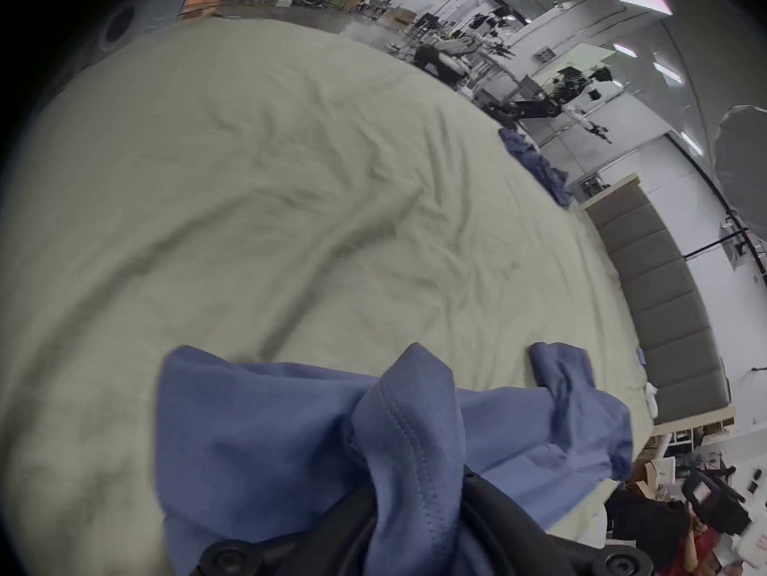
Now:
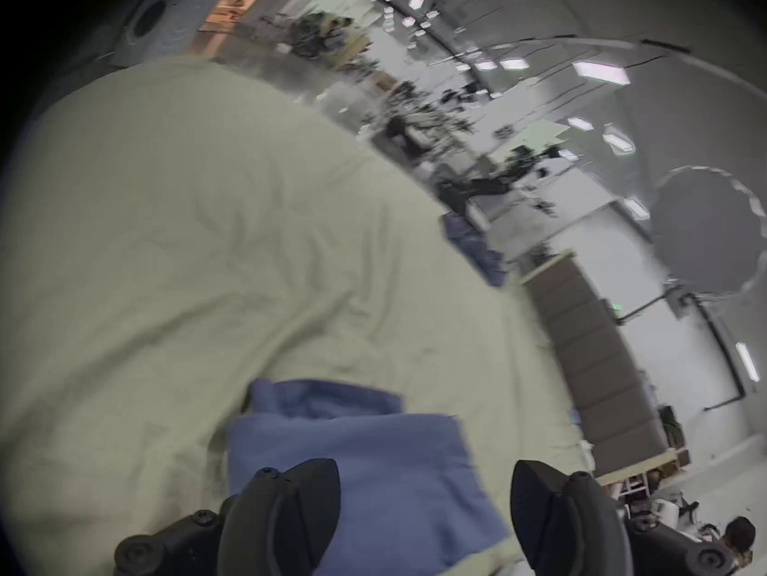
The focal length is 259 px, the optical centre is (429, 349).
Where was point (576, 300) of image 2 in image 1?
[643, 230]
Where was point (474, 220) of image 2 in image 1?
[527, 140]
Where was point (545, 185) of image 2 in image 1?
[597, 109]
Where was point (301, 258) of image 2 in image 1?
[353, 151]
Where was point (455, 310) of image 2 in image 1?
[533, 224]
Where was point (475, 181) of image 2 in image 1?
[521, 104]
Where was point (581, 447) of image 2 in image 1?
[647, 390]
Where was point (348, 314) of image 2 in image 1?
[420, 215]
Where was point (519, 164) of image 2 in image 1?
[567, 86]
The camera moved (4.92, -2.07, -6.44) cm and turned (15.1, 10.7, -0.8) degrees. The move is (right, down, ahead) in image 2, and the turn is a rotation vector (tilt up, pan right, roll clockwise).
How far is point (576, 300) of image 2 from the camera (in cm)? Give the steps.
Match in image 1: (643, 230)
Lens distortion: too large to triangulate
Depth by eye: about 119.1 cm
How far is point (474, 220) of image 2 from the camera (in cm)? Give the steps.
Match in image 1: (527, 140)
Lens distortion: too large to triangulate
Depth by eye: about 248.6 cm
